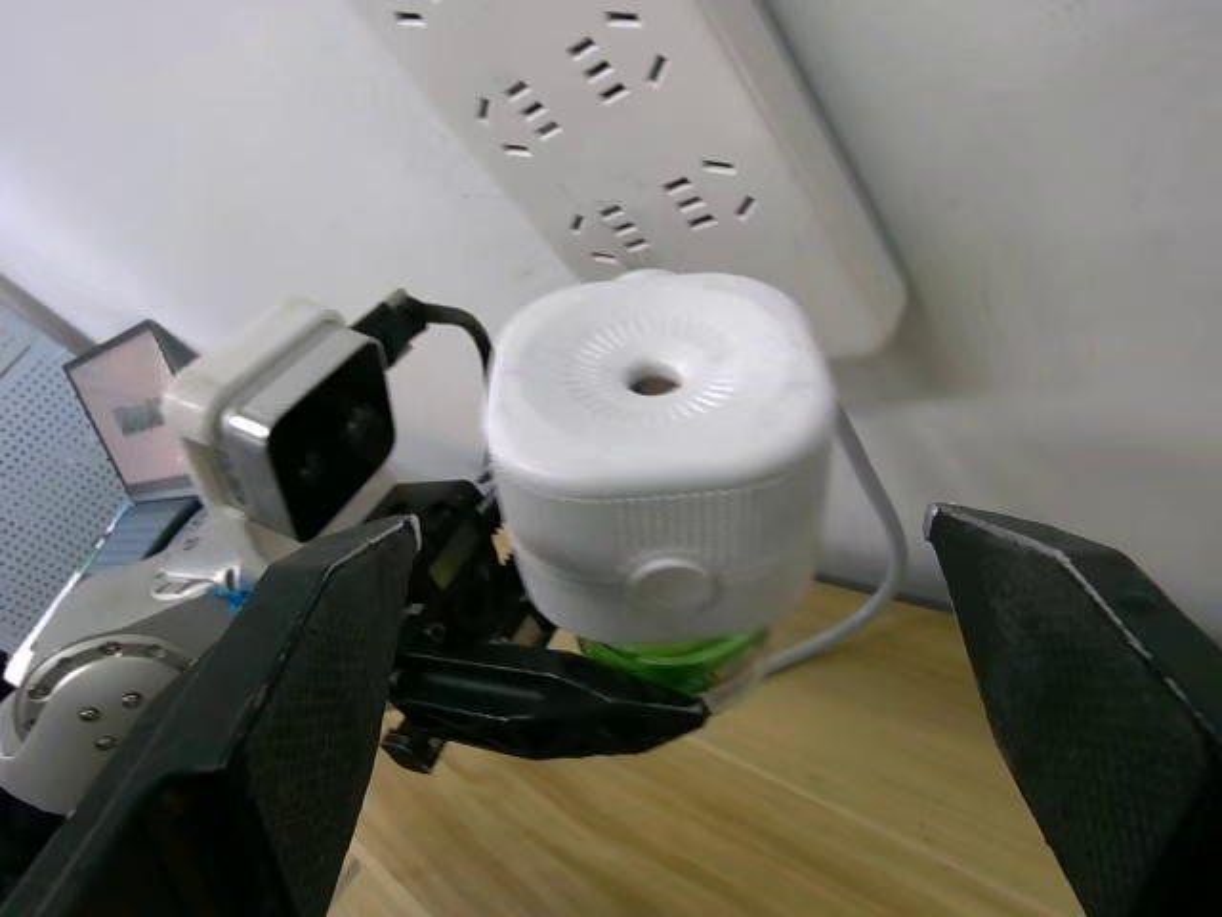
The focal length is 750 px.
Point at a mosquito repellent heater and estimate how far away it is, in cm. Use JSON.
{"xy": [659, 449], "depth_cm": 10.3}
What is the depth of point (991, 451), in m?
0.253
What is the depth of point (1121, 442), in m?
0.221
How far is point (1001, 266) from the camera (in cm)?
19.2
